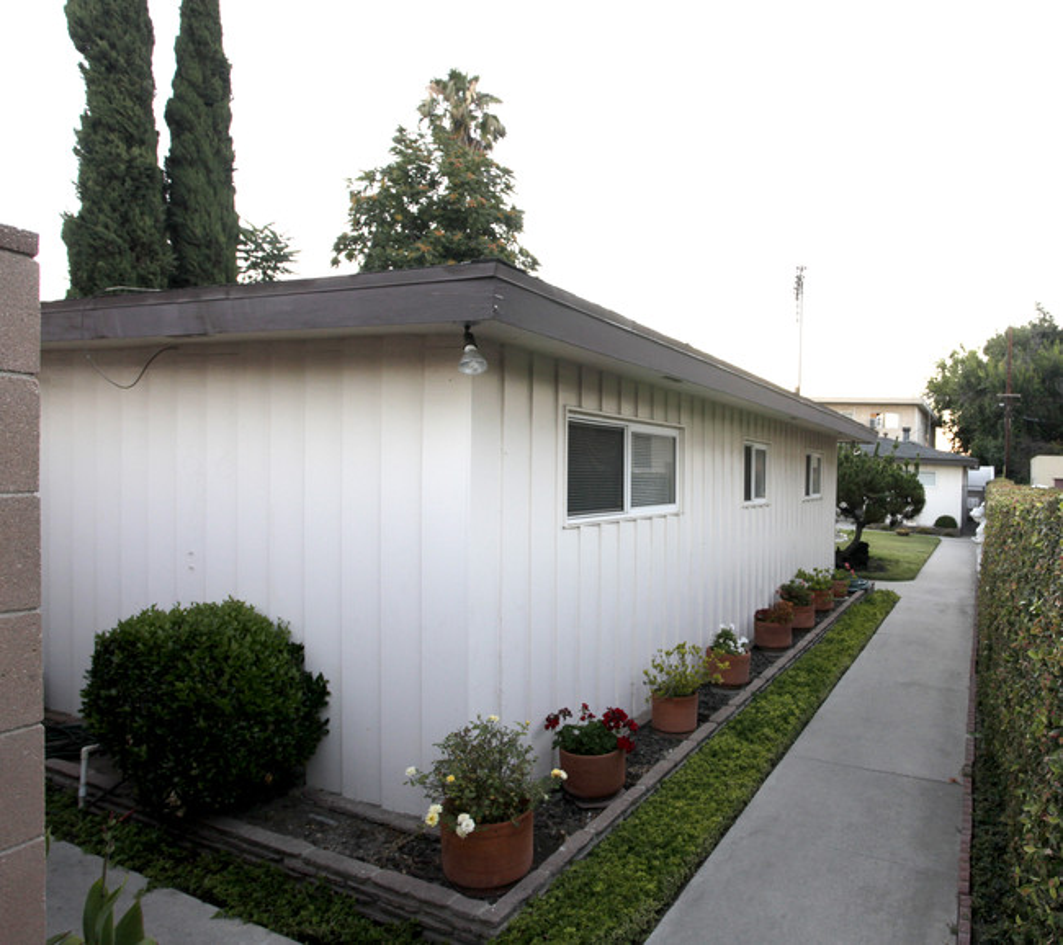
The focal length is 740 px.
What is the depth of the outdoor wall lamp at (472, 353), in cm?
342.2
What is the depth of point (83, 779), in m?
4.13
